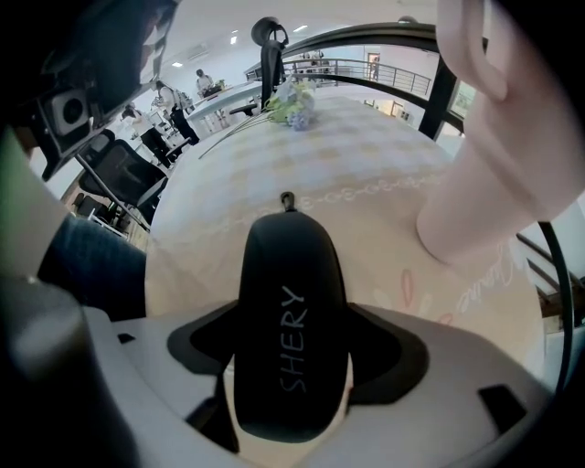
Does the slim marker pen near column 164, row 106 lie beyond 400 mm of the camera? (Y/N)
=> Not visible
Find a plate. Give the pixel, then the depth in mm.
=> Not in this picture
